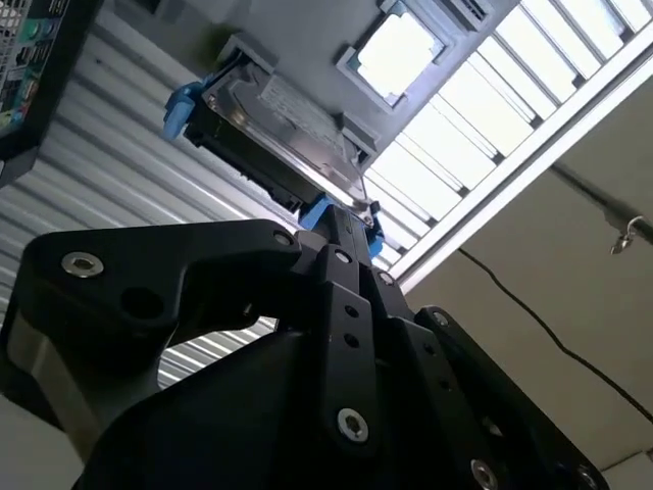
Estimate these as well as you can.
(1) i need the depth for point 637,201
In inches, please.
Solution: Somewhere near 18.8 inches.
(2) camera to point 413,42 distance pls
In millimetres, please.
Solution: 274 millimetres, roughly.
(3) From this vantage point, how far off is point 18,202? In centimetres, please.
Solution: 35.7 centimetres or so.
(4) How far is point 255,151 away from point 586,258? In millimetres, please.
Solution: 495 millimetres or so.
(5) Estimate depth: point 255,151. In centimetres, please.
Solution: Roughly 18.0 centimetres from the viewpoint.
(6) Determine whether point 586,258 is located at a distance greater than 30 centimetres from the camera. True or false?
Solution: true
